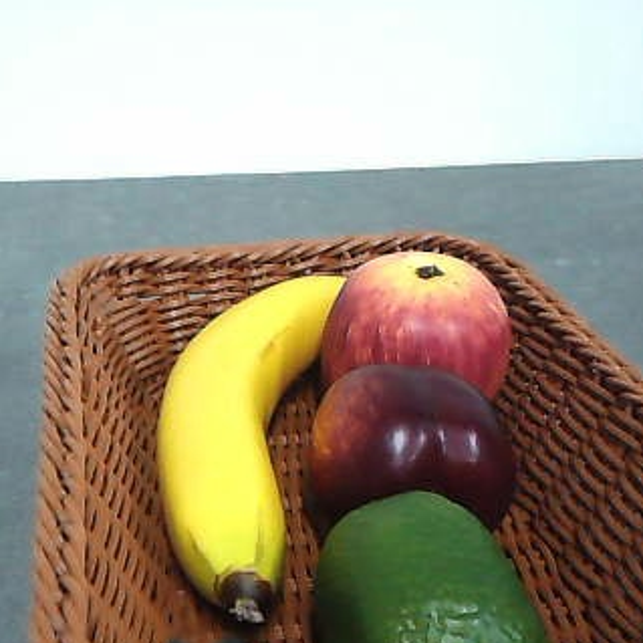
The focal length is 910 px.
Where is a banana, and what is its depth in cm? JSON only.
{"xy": [230, 446], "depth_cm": 29.2}
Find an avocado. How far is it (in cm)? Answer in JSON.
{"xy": [434, 635], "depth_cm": 20.9}
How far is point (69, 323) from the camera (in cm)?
34.5
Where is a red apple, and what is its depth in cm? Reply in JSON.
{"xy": [418, 321], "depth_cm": 32.2}
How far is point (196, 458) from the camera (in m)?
0.289
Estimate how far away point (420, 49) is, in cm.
69.9
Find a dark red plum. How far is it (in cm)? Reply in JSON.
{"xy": [414, 436], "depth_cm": 27.5}
